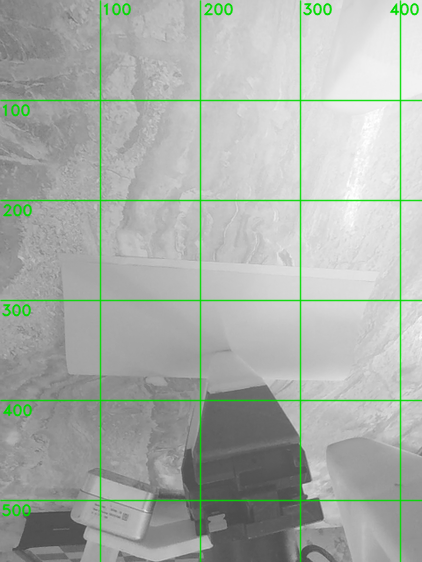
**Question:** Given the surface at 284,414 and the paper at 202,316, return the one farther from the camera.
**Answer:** paper at 202,316

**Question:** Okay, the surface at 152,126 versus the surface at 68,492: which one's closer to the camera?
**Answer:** surface at 152,126

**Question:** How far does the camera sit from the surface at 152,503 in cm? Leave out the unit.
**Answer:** 19.0

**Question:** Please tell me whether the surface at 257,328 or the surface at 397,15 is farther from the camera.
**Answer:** surface at 257,328

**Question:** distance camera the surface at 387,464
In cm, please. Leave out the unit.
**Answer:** 8.3

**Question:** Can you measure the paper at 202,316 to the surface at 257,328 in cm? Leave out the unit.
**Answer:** 4.3

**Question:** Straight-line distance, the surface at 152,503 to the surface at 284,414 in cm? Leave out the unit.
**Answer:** 8.9

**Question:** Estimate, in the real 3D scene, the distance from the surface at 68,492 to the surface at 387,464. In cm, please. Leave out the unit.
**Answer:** 48.8

